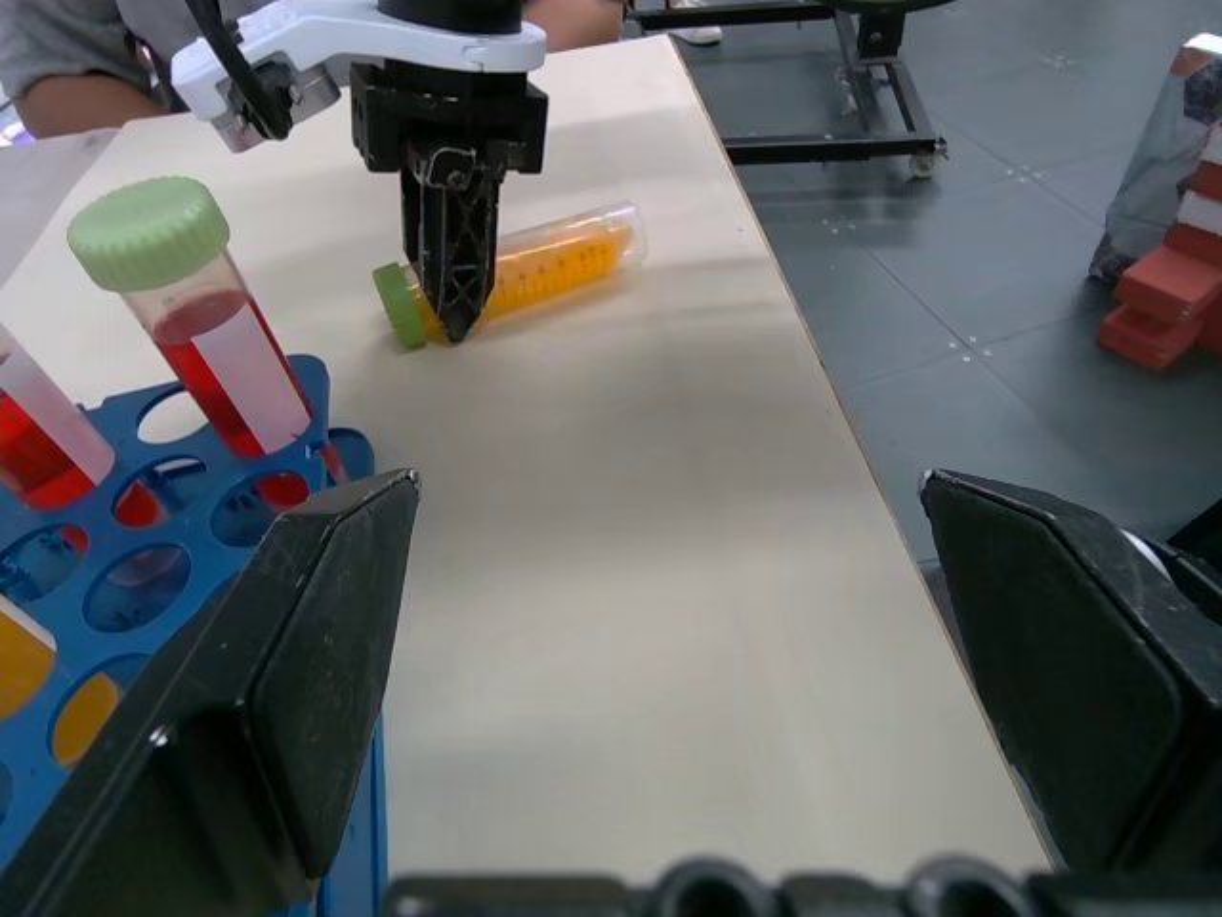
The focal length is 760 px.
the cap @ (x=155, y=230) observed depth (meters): 0.181
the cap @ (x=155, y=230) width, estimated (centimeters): 3.4
